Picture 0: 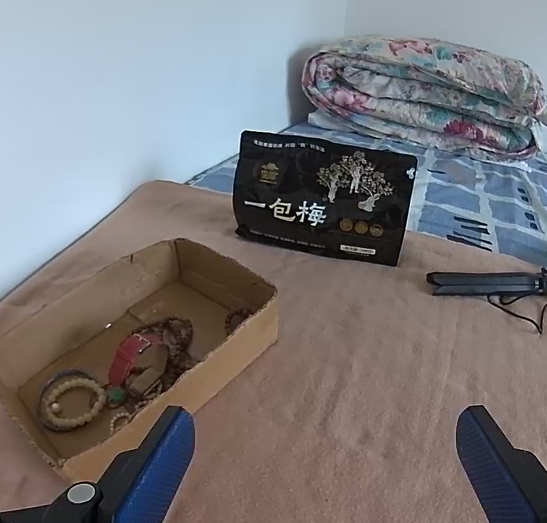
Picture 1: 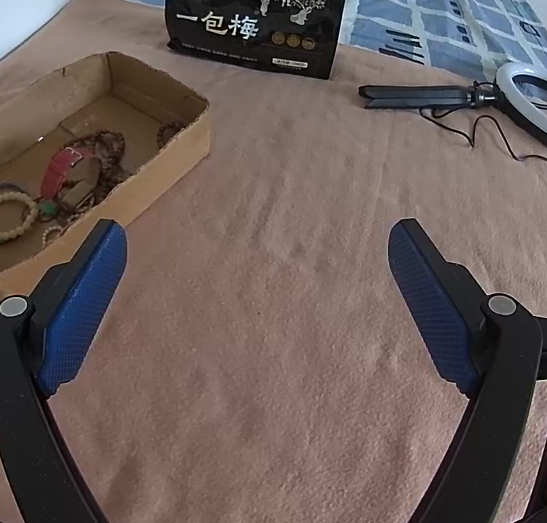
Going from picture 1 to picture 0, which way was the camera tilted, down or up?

Up.

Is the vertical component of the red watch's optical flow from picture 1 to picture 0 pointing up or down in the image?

Down.

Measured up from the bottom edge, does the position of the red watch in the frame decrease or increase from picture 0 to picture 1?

Increase.

